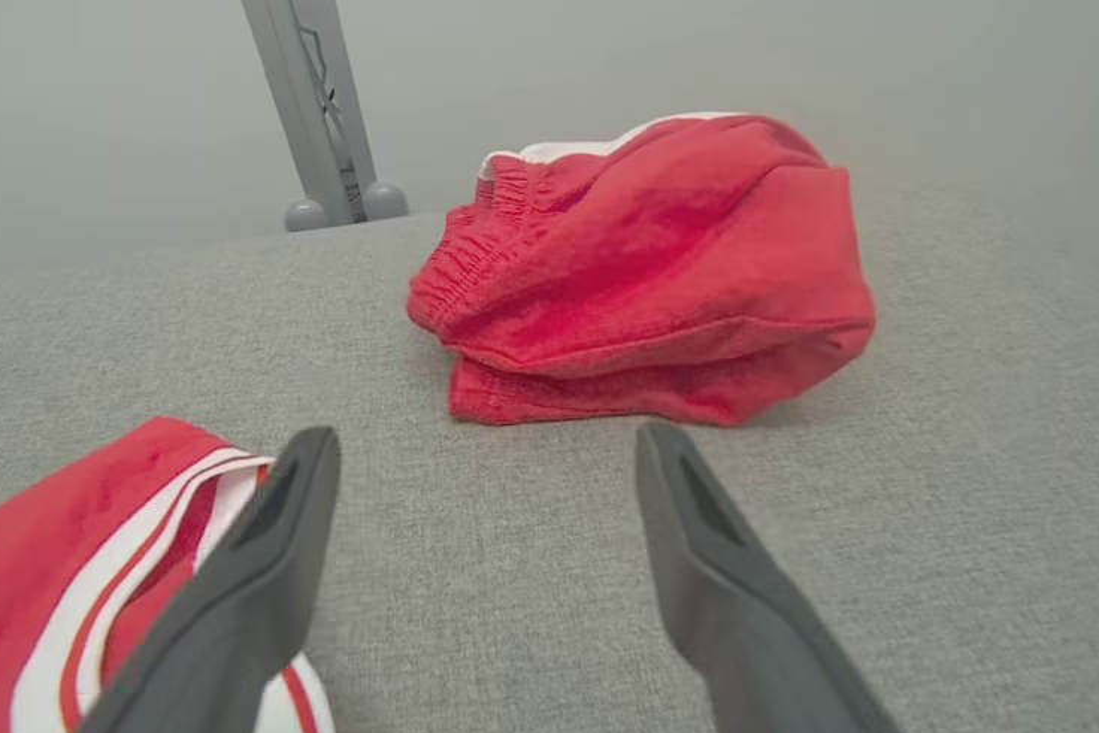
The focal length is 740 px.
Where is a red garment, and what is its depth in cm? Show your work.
Location: (641, 279)
Opposite edges: (421, 326), (855, 240)
Span in pixels = sqrt((855 - 421)^2 + (326 - 240)^2) = 442 px
True span: about 13.1 cm
Depth = focal length * true span / span in pixels = 740 * 13.1 / 442 = 21.9 cm
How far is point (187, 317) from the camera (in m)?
0.325
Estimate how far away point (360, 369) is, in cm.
27.7
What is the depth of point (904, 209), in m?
0.336
